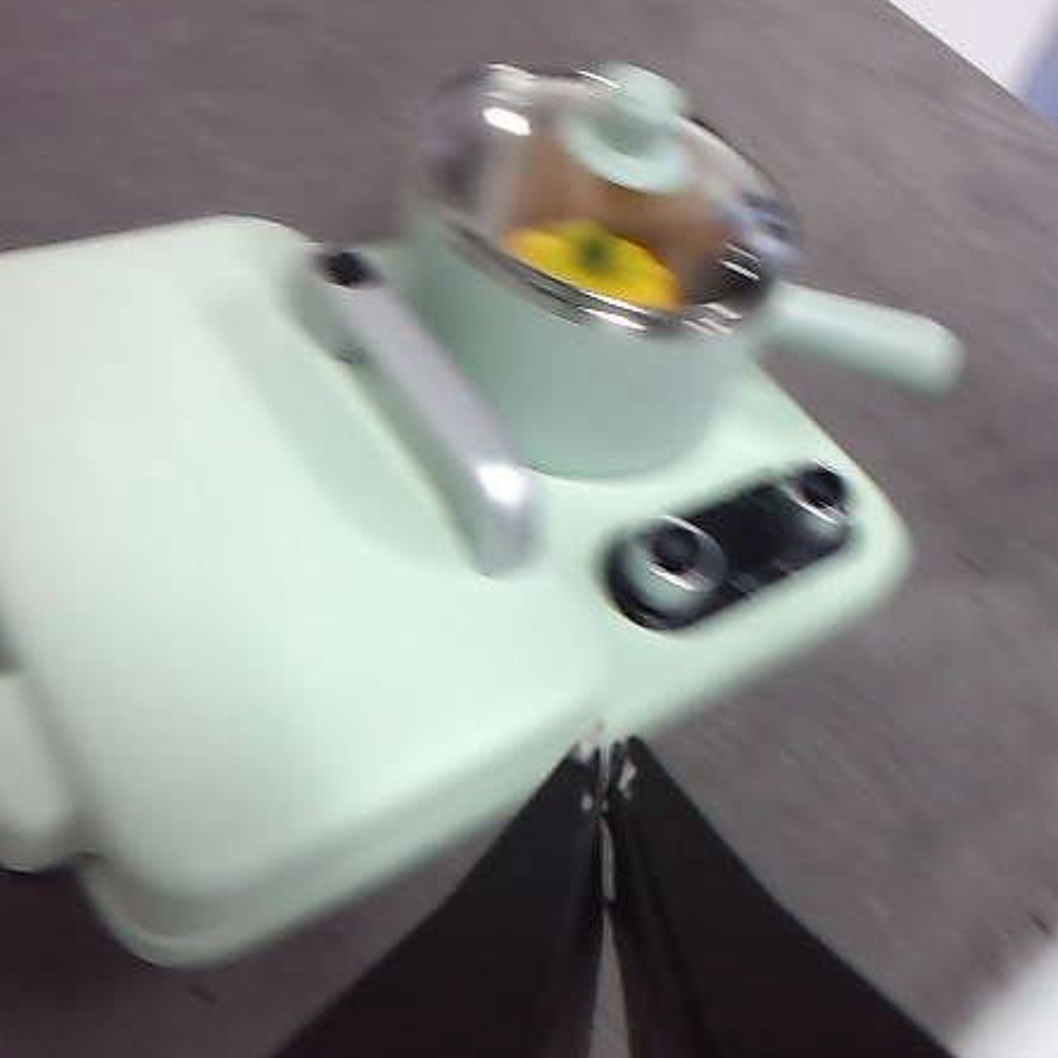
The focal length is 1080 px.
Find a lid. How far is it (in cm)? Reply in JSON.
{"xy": [581, 184], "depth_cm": 43.6}
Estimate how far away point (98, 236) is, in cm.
54.0
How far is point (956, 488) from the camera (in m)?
0.603
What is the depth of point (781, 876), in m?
0.417
